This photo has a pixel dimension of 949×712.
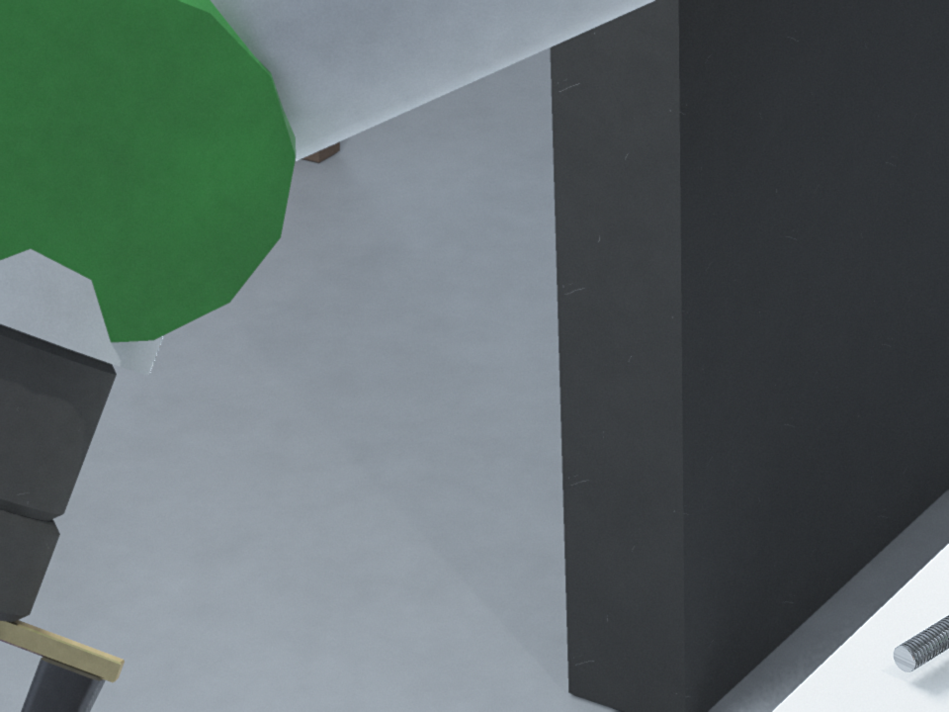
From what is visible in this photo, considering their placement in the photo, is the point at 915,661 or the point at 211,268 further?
the point at 915,661

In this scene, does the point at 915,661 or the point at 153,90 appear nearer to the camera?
the point at 153,90

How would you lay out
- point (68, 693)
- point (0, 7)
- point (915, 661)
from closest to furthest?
point (0, 7) → point (68, 693) → point (915, 661)

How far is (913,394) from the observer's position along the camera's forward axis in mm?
2802

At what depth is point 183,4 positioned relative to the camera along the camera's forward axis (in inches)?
31.54

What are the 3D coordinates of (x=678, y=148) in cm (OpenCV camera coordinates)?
(15.1, -15.4, 234.4)

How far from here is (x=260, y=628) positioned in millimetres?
2752

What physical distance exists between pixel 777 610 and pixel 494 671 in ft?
0.80

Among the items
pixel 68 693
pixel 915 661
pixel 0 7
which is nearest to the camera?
pixel 0 7

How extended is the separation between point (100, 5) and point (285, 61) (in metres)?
0.05

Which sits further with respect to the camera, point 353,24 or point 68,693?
point 68,693

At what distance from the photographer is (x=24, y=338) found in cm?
84.0

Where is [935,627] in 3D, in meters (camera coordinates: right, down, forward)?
(0.187, 0.110, 1.285)

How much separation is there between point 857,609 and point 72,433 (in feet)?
6.40

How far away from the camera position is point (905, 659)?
127.3 cm

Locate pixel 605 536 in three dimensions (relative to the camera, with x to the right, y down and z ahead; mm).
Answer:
(105, 145, 2541)

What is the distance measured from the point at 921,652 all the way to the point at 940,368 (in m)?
1.59

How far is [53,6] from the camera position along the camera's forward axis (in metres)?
0.80

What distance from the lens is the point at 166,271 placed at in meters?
0.83

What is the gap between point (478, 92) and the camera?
3.84m

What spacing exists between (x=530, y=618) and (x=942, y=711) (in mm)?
1502

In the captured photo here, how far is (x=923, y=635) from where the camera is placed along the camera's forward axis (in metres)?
1.28

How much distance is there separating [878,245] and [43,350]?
6.189 ft
